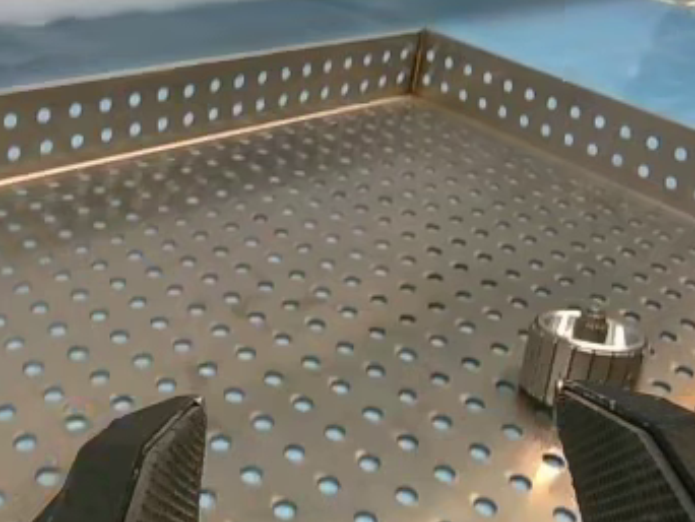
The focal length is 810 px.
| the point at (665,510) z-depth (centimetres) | 7.7 |
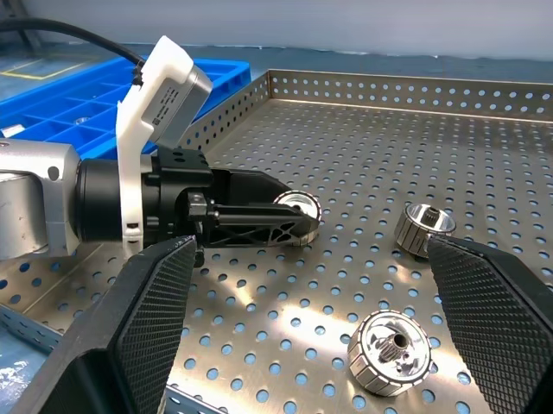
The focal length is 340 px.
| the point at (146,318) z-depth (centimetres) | 6.8 |
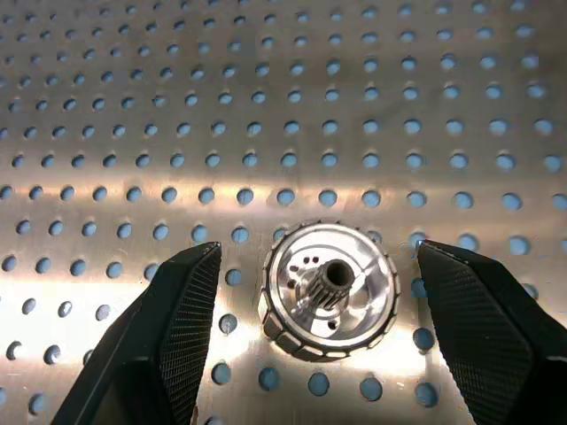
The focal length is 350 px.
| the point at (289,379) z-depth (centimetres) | 11.5 |
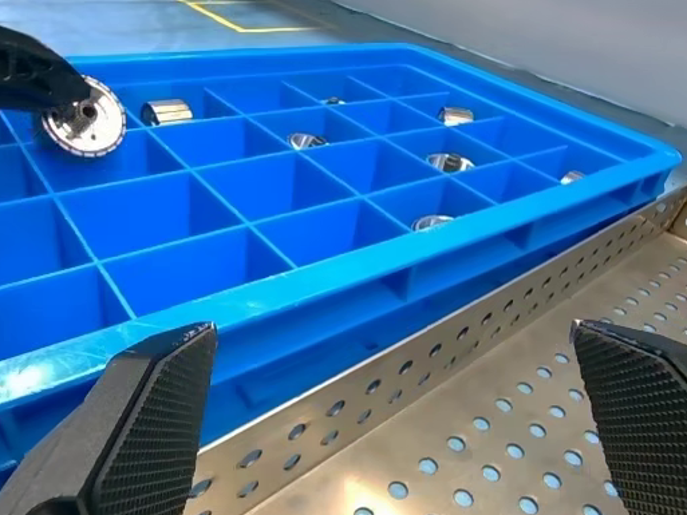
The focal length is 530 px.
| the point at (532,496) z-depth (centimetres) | 18.5 |
